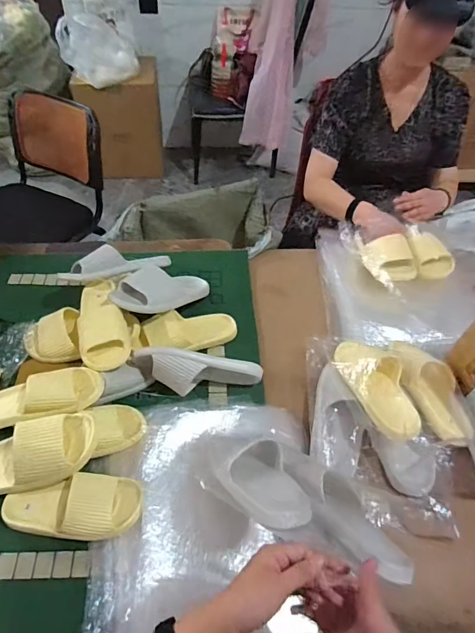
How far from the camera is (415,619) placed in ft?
1.953

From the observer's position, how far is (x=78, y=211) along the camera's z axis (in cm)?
167.1

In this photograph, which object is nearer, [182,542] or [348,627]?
[348,627]

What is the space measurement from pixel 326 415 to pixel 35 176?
1917mm

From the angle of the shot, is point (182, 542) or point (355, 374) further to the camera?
point (355, 374)

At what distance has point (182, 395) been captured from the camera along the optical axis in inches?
31.15

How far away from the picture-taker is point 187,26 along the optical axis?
6.864 ft

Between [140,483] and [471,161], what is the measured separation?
2479mm

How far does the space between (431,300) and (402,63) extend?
0.580 m

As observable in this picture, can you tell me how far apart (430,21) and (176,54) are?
155.6 cm

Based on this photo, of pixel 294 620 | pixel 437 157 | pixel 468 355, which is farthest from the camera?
pixel 437 157

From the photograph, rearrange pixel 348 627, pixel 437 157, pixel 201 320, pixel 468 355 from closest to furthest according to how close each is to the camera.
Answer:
pixel 348 627 → pixel 468 355 → pixel 201 320 → pixel 437 157

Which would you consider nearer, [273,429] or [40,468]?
[40,468]

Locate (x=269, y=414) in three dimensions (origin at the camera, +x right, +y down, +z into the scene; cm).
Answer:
(6.1, 19.4, 78.0)

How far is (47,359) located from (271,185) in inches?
74.47

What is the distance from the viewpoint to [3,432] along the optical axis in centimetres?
70.2

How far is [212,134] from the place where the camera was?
2201 millimetres

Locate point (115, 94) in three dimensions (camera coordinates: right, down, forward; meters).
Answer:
(-0.608, -1.079, 2.040)

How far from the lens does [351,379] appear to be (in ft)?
2.435

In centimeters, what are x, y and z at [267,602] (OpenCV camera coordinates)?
(2.9, 28.1, 37.8)

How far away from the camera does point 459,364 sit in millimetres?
804

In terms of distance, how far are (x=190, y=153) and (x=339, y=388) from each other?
6.558ft

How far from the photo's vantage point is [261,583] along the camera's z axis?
386 mm
